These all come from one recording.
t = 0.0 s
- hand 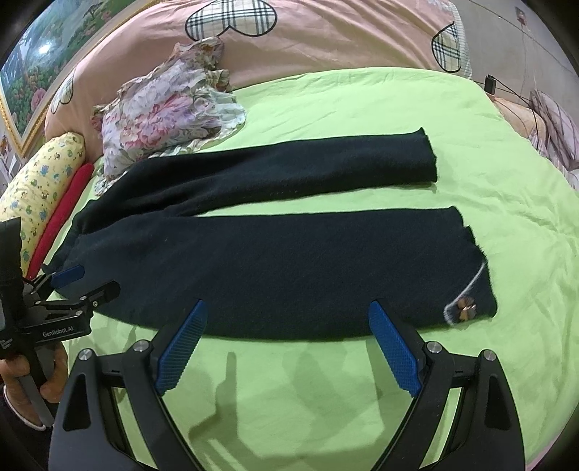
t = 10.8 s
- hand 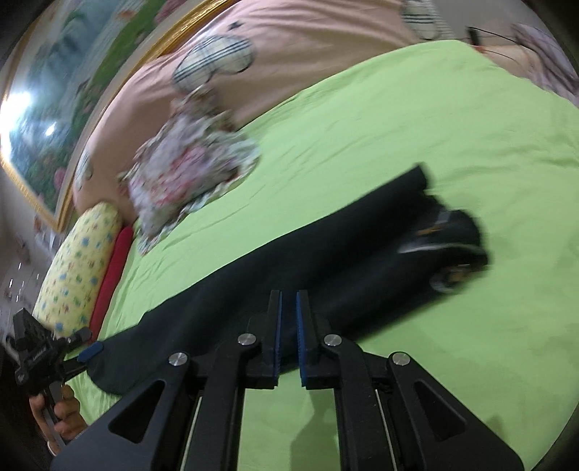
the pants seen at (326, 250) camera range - 153 mm
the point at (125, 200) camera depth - 605 mm
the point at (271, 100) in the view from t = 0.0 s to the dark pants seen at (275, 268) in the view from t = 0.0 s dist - 388 mm
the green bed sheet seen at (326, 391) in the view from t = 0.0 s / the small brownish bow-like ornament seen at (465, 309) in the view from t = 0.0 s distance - 102 mm
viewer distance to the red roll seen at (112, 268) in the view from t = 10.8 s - 562 mm
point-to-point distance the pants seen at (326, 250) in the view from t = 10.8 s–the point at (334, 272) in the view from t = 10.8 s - 16 mm
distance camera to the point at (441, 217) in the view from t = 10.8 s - 115 mm
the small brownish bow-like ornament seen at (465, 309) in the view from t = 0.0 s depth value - 102 mm
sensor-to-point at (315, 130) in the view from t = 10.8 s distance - 357 mm
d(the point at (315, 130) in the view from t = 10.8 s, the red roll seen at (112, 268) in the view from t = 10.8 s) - 720 mm
